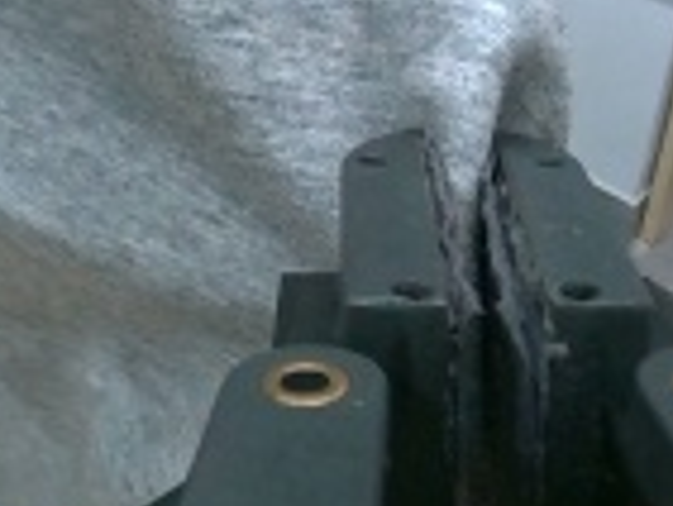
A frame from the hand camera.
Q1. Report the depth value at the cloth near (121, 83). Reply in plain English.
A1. By my estimate, the cloth near (121, 83) is 159 mm from the camera.

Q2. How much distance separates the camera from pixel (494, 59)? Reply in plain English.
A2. Pixel (494, 59) is at a depth of 115 mm.

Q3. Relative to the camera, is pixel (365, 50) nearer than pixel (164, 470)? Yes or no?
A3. Yes.

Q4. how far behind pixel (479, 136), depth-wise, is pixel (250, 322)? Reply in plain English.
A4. Depth-wise, pixel (250, 322) exceeds pixel (479, 136) by 36 mm.

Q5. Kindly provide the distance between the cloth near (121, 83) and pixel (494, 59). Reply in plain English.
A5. The cloth near (121, 83) and pixel (494, 59) are 67 mm apart.

